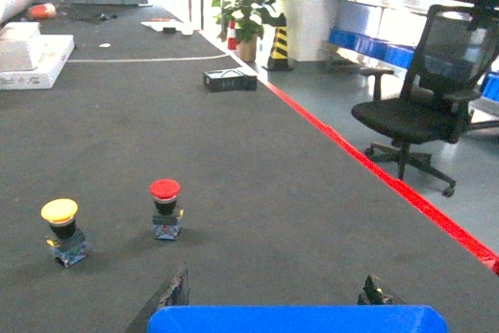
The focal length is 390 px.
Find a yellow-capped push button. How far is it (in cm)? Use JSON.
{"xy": [58, 213], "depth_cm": 44.8}
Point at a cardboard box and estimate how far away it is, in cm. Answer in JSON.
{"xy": [58, 45], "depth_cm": 133.9}
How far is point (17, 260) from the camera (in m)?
0.488
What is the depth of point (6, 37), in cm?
104.3
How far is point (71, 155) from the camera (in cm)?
75.1
